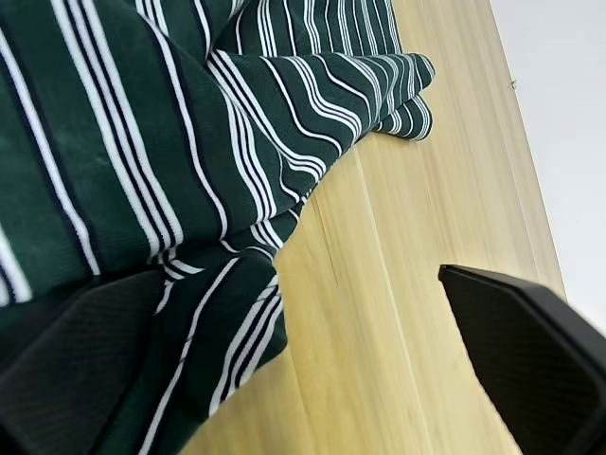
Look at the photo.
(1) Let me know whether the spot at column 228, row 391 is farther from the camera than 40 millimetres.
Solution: Yes
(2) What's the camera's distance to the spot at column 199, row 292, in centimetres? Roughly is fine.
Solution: 9 centimetres
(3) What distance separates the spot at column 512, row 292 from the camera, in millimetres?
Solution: 62 millimetres
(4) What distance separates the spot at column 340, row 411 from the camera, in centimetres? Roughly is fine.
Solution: 14 centimetres
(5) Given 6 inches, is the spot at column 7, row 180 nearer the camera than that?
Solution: Yes
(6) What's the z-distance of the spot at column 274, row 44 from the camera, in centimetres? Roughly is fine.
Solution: 15 centimetres
